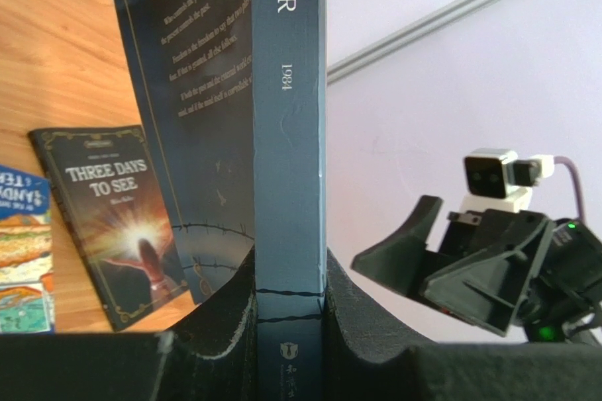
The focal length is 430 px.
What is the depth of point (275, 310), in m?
0.100
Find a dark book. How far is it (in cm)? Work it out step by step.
Location: (96, 160)
Endpoints: (84, 128), (157, 308)
Span in the image = √((157 − 84)² + (308 − 128)²) = 194 px
Physical span ≈ 20.6 cm
Distance from the camera = focal length × physical span ÷ span in the image = 430 × 20.6 ÷ 194 = 45.7 cm
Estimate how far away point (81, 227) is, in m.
0.409
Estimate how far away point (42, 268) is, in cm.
34.1
